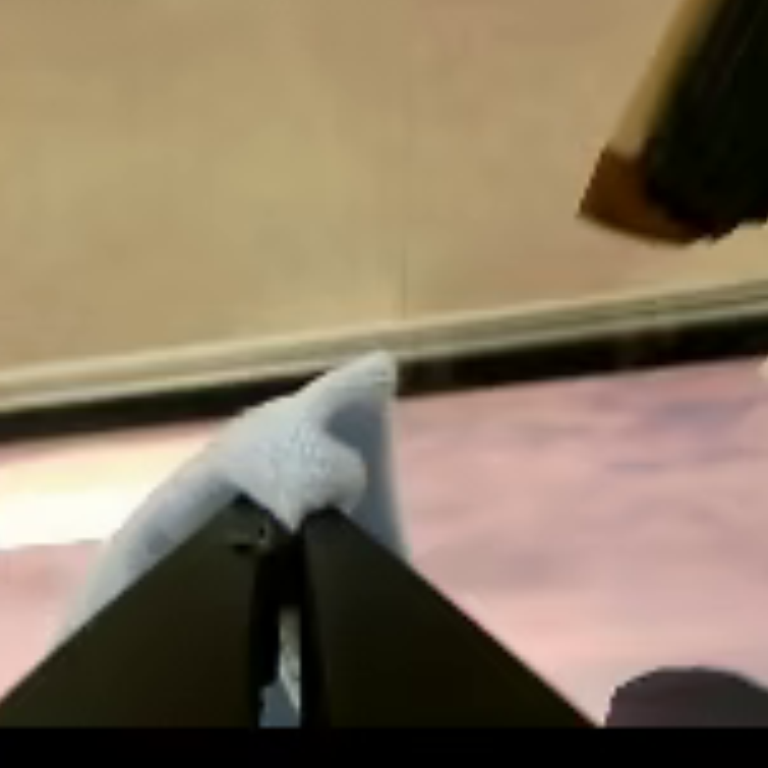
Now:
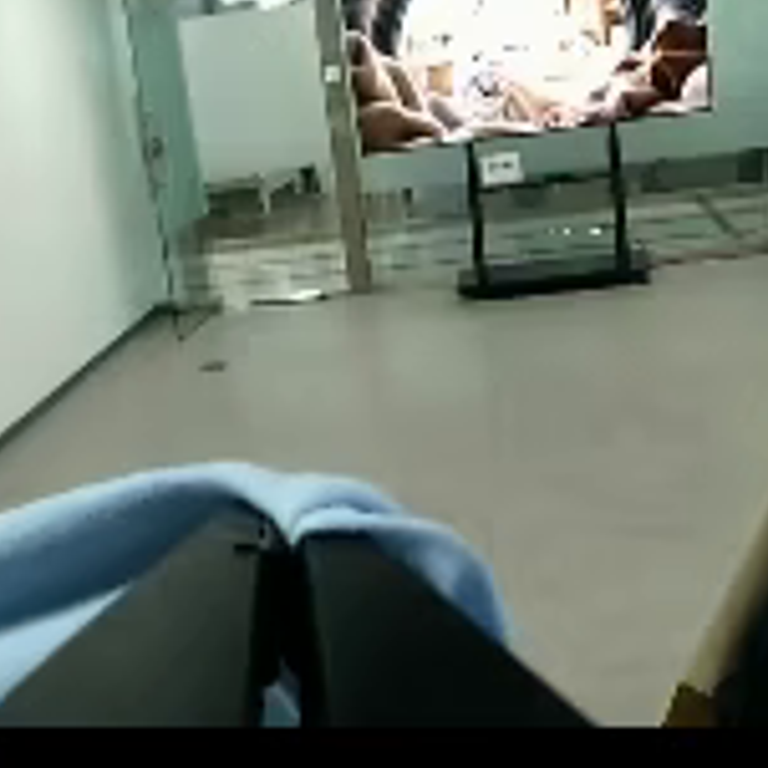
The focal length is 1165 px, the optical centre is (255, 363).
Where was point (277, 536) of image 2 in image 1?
on the gripper
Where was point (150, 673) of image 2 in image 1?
on the gripper
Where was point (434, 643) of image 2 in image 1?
on the gripper
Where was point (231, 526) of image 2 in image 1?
on the gripper
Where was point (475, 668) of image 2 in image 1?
on the gripper
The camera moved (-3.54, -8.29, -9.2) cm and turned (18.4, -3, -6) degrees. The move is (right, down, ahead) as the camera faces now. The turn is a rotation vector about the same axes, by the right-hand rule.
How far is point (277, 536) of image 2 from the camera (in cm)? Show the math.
Match in image 1: it moves with the camera, so can't triangulate
Depth ≈ 15.0 cm
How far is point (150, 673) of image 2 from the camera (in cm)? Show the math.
Match in image 1: it moves with the camera, so can't triangulate
Depth ≈ 10.7 cm
